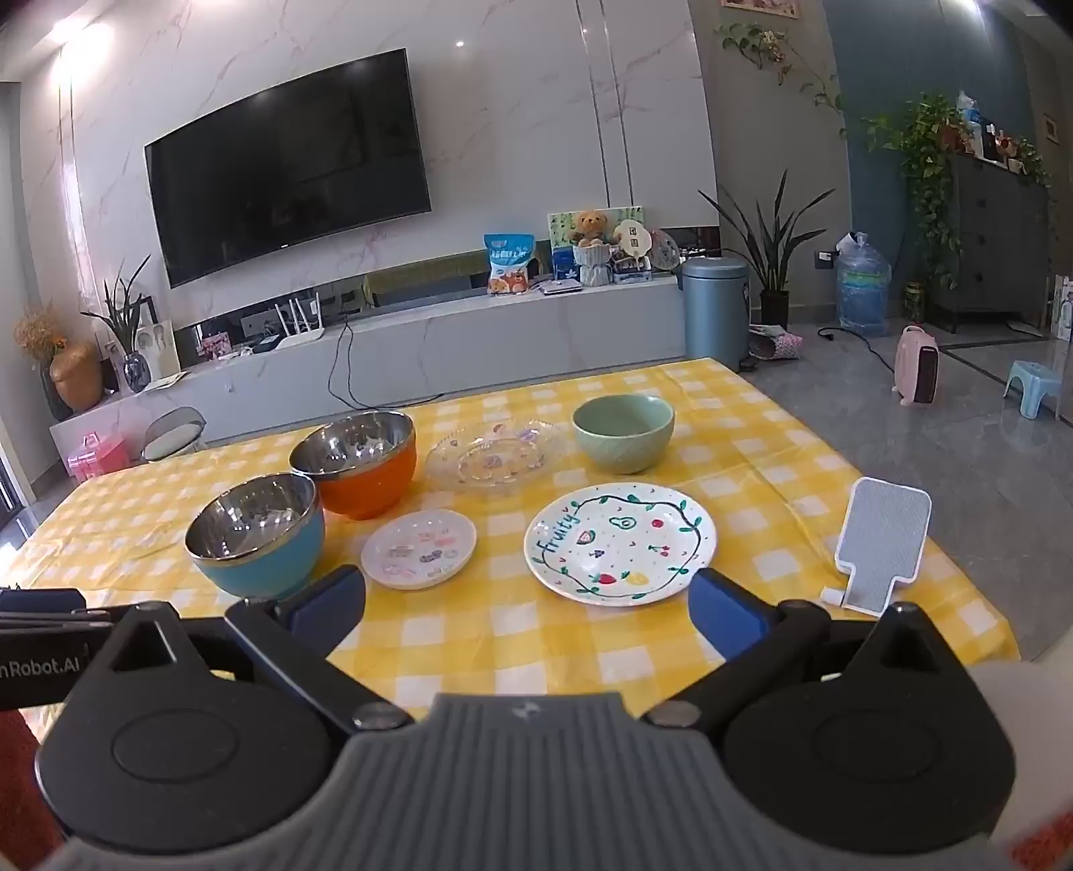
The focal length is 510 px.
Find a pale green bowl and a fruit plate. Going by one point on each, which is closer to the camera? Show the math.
Pale green bowl: pixel (642, 437), depth ≈ 43.6 cm
Fruit plate: pixel (616, 545), depth ≈ 38.3 cm
Compare the depths: 38.3 < 43.6
Closer: fruit plate
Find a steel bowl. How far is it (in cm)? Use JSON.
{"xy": [370, 470], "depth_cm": 42.6}
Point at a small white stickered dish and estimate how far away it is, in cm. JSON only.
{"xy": [422, 549], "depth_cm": 41.6}
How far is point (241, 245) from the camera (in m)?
1.703
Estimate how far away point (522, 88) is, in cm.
159.3
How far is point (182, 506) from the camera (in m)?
0.553
